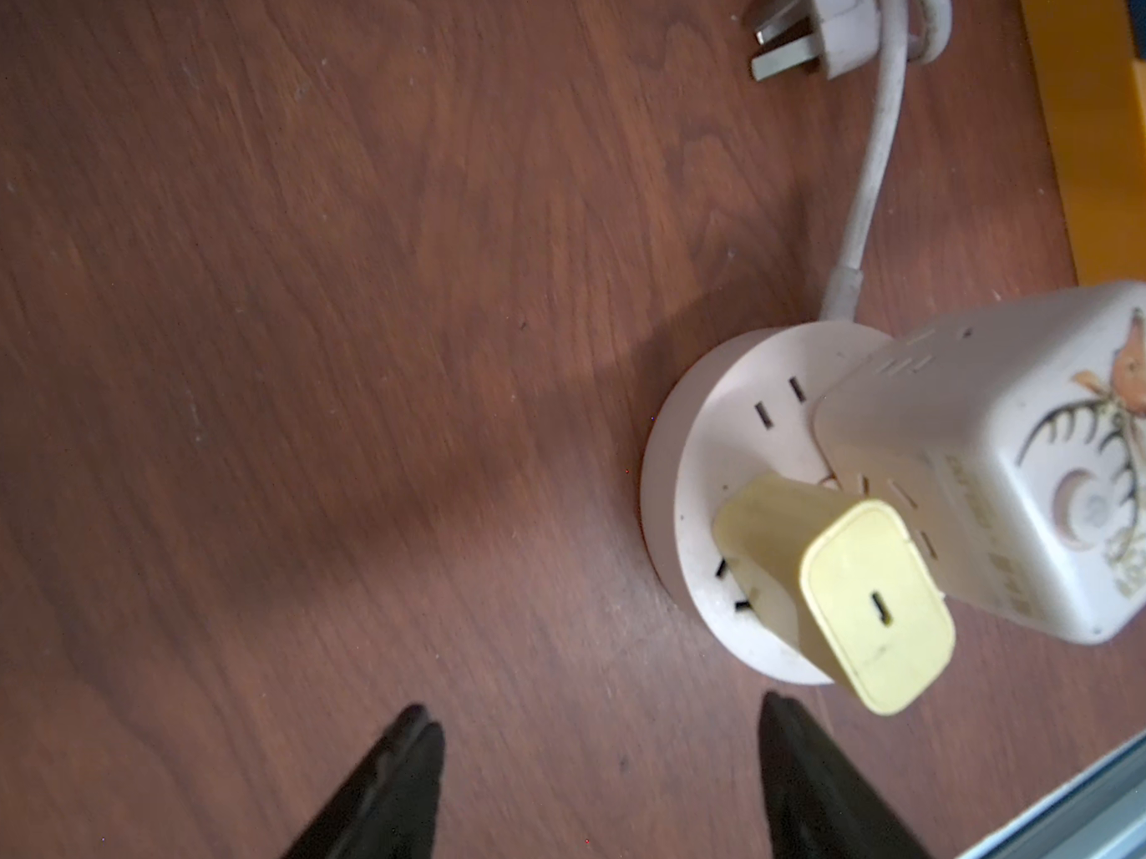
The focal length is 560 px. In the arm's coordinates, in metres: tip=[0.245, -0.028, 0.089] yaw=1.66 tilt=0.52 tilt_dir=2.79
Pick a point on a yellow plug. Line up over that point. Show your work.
Yellow plug: pixel (860, 605)
Where the gripper would land: (547, 567)
Gap right in the picture ≈ 0.056 m
Gap up in the picture ≈ 0.009 m (measured in the arm's xy plane; from this camera angle, the point appears below the landing spot)
Picture right, in the arm's axes = (cos(yaw), sin(yaw)) = (cos(1.66), sin(1.66)) = (-0.089, 0.996)
Picture up, in the arm's axes = (-sin(yaw), cos(yaw)) = (-0.996, -0.089)
Move = gap right * picture right + gap up * picture up = 0.056 * (-0.089, 0.996) + 0.009 * (-0.996, -0.089) = (-0.014, 0.055) m
New position = tip + move = (0.245, -0.028) + (-0.014, 0.055) = (0.231, 0.027) m
Distance to move = sqrt((-0.014)^2 + 0.055^2) = 0.057 m
Lined up already (within 0.02 m)? 0.057 >= 0.02, so no
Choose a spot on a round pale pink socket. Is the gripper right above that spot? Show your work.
Round pale pink socket: pixel (719, 421)
Where the gripper would land: (547, 567)
Gap right in the picture ≈ 0.044 m
Gap up in the picture ≈ 0.043 m
Picture right, in the arm's axes = (cos(yaw), sin(yaw)) = (cos(1.66), sin(1.66)) = (-0.089, 0.996)
Picture up, in the arm's axes = (-sin(yaw), cos(yaw)) = (-0.996, -0.089)
Move = gap right * picture right + gap up * picture up = 0.044 * (-0.089, 0.996) + 0.043 * (-0.996, -0.089) = (-0.047, 0.040) m
New position = tip + move = (0.245, -0.028) + (-0.047, 0.040) = (0.198, 0.012) m
Distance to move = sqrt((-0.047)^2 + 0.040^2) = 0.062 m
Lined up (within 0.02 m)? 0.062 >= 0.02, so no
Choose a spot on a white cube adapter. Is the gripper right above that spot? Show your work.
White cube adapter: pixel (1033, 456)
Where the gripper would land: (547, 567)
Gap right in the picture ≈ 0.082 m
Gap up in the picture ≈ 0.039 m
Picture right, in the arm's axes = (cos(yaw), sin(yaw)) = (cos(1.66), sin(1.66)) = (-0.089, 0.996)
Picture up, in the arm's axes = (-sin(yaw), cos(yaw)) = (-0.996, -0.089)
Move = gap right * picture right + gap up * picture up = 0.082 * (-0.089, 0.996) + 0.039 * (-0.996, -0.089) = (-0.046, 0.078) m
New position = tip + move = (0.245, -0.028) + (-0.046, 0.078) = (0.199, 0.050) m
Distance to move = sqrt((-0.046)^2 + 0.078^2) = 0.091 m
Lined up (within 0.02 m)? 0.091 >= 0.02, so no
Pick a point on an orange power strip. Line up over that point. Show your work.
Orange power strip: pixel (1120, 169)
Where the gripper would land: (547, 567)
Gap right in the picture ≈ 0.199 m
Gap up in the picture ≈ 0.124 m
Picture right, in the arm's axes = (cos(yaw), sin(yaw)) = (cos(1.66), sin(1.66)) = (-0.089, 0.996)
Picture up, in the arm's axes = (-sin(yaw), cos(yaw)) = (-0.996, -0.089)
Move = gap right * picture right + gap up * picture up = 0.199 * (-0.089, 0.996) + 0.124 * (-0.996, -0.089) = (-0.141, 0.187) m
New position = tip + move = (0.245, -0.028) + (-0.141, 0.187) = (0.104, 0.159) m
Distance to move = sqrt((-0.141)^2 + 0.187^2) = 0.234 m
Lined up already (within 0.02 m)? 0.234 >= 0.02, so no
